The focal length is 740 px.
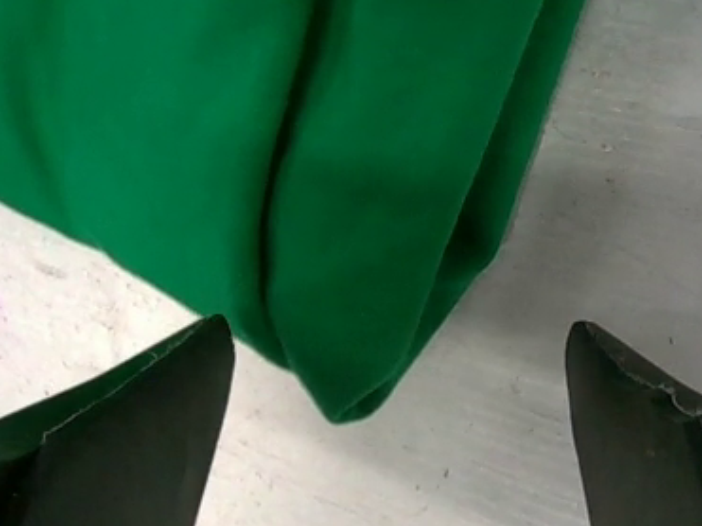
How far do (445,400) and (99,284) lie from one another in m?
0.109

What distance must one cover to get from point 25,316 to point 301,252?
0.432ft

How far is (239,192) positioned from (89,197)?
0.156 ft

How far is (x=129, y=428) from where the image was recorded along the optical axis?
0.103 meters

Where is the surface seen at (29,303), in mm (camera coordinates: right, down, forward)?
(-100, 13, 243)

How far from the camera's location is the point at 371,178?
0.475 feet

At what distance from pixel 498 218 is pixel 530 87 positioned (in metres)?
0.028

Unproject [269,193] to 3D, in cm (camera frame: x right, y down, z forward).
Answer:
(-1.7, -1.4, 15.8)

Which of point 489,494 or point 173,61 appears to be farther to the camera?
point 489,494

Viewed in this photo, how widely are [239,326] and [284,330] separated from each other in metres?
0.013

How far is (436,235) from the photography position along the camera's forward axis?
0.473ft

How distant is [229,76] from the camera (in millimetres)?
153

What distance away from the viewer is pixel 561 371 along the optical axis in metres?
0.164

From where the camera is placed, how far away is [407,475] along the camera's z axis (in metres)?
0.196

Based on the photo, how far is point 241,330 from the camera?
0.169 m

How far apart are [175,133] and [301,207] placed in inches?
1.36

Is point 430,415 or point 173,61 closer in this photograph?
point 173,61

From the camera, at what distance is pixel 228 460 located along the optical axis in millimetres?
227

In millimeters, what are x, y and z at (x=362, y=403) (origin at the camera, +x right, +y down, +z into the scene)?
(3, 31, 163)

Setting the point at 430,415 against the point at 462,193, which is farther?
the point at 430,415

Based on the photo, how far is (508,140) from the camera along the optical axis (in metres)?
0.145
